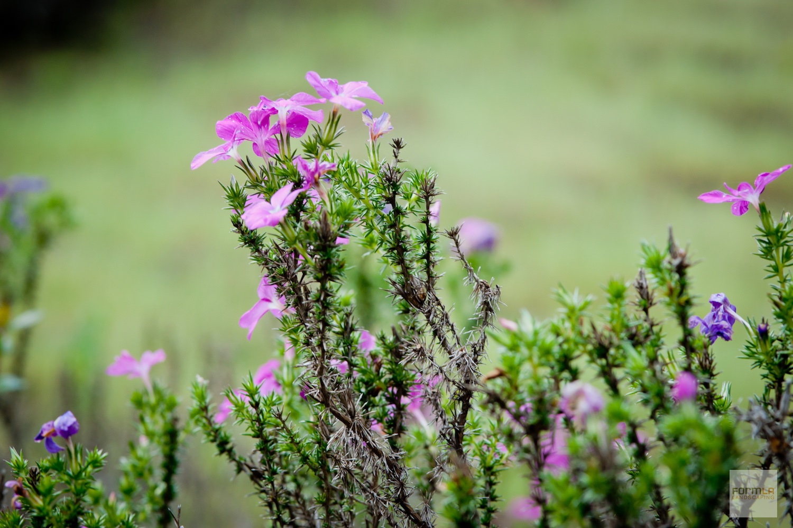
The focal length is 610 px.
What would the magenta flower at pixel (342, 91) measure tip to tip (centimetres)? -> 2.4 cm
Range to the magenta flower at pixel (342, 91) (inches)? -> 7.4 in
